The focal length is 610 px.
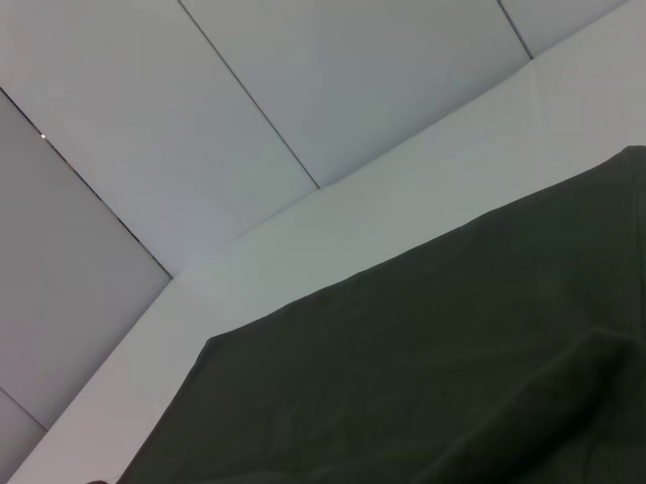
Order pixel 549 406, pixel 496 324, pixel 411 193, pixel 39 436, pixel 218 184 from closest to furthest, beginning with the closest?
pixel 549 406, pixel 496 324, pixel 411 193, pixel 39 436, pixel 218 184

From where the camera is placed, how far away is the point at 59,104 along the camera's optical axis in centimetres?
109.3

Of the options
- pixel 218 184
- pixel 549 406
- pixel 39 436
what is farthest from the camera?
pixel 218 184

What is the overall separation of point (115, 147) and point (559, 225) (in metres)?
0.880

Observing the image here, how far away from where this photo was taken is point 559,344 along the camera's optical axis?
34.9 centimetres

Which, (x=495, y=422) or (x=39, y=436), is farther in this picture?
(x=39, y=436)

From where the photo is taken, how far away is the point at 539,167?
568 millimetres

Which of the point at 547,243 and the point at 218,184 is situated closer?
the point at 547,243

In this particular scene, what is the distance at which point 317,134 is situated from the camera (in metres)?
1.020

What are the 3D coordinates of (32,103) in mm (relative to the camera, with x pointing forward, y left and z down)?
(1102, 528, -251)

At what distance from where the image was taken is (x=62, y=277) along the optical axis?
1.069 meters

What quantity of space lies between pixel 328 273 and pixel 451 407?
34.4 centimetres

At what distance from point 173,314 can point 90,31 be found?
48.1 cm

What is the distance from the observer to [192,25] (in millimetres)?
967

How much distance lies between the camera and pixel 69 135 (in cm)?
112.3

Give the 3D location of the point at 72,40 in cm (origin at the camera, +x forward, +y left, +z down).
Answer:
(102.2, 42.4, -33.7)

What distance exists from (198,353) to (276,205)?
407 millimetres

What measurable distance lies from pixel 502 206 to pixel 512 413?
0.927 ft

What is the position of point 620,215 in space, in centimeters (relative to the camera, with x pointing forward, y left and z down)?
(41.8, -19.7, -1.9)

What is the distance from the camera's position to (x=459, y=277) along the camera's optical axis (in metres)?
0.487

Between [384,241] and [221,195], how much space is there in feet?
1.742

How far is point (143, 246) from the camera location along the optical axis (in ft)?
4.027

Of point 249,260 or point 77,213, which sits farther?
point 77,213
